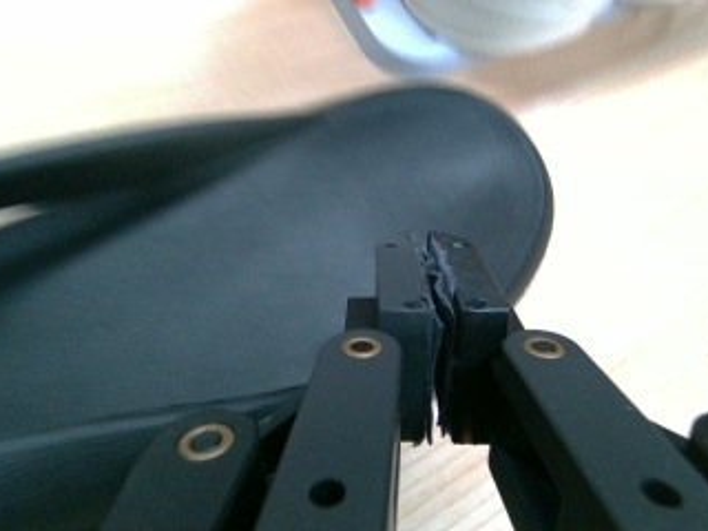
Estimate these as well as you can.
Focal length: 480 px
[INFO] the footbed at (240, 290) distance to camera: 0.13 metres
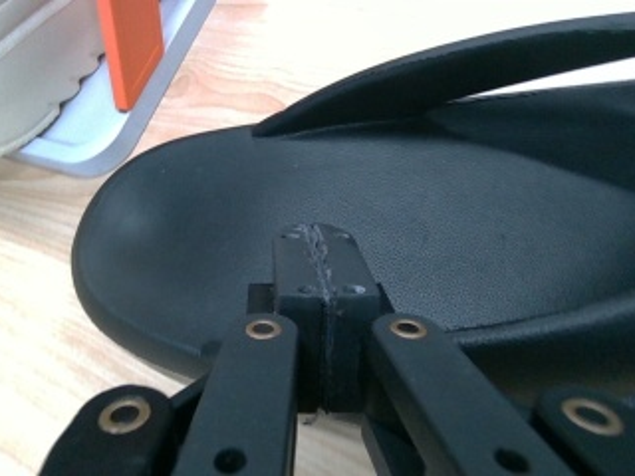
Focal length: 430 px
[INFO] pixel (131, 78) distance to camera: 0.18 metres
